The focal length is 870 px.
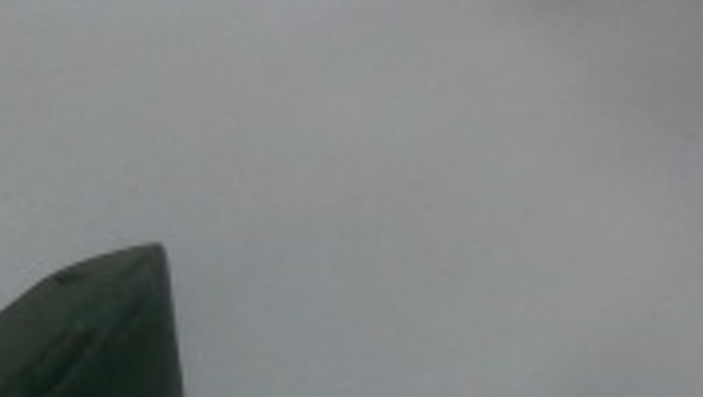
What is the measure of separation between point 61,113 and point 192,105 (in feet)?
0.094

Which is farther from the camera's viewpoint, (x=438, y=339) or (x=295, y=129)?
(x=295, y=129)

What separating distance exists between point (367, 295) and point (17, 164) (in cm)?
8.2

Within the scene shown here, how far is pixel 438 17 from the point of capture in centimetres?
23.2

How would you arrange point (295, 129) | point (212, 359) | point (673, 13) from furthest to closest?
point (673, 13) > point (295, 129) > point (212, 359)

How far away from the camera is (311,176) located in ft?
0.633

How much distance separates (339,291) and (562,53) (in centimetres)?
9.5

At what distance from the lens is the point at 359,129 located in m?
0.203

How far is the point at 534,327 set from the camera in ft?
0.542

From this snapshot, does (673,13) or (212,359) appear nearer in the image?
(212,359)

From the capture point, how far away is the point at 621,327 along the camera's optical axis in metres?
0.165

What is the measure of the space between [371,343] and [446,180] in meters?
0.046

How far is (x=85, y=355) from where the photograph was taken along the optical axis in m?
0.076

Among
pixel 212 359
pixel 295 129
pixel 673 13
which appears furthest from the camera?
pixel 673 13

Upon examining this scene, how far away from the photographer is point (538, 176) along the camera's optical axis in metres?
0.193

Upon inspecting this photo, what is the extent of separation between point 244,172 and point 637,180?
3.48 inches

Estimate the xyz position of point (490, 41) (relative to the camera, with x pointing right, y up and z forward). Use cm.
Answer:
(3.7, 4.1, 22.6)

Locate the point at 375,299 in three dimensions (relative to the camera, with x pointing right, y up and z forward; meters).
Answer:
(0.005, -0.020, 0.171)

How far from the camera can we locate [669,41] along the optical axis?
22.6 cm

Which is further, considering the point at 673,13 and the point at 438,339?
the point at 673,13

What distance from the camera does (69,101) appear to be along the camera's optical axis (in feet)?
0.686

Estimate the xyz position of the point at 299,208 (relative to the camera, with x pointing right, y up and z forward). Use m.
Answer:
(-0.010, -0.002, 0.187)

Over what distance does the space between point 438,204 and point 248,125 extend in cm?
4.9
